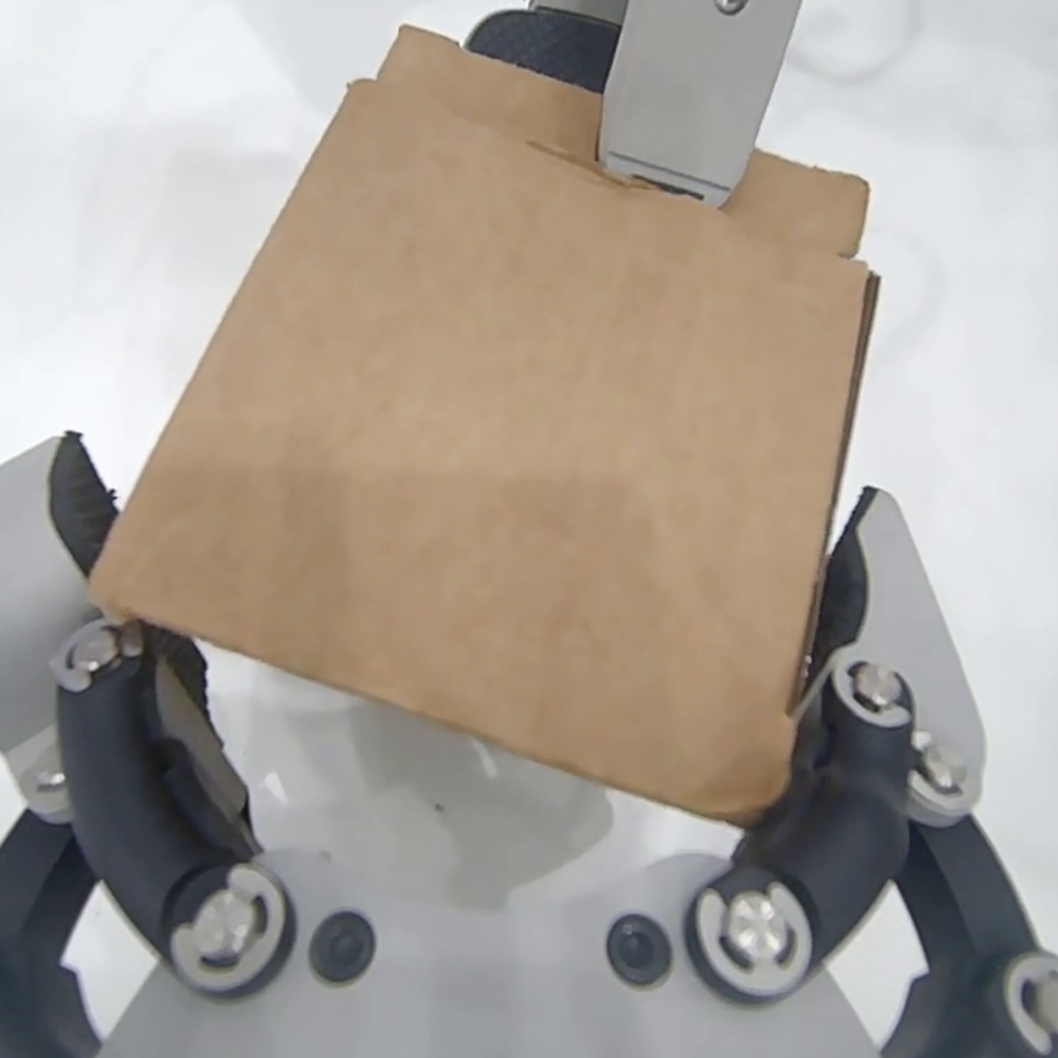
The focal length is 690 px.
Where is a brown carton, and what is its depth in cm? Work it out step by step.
Pixel: (504, 442)
Opposite edges: (227, 311), (830, 515)
Apparent size = √((830 − 227)² + (515 − 311)²) = 637 px
True size ≈ 8.3 cm
Depth = focal length × true size ÷ apparent size = 690 × 8.3 ÷ 637 = 9.0 cm
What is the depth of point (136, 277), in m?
0.172
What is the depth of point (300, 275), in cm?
9.1
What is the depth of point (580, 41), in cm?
11.9
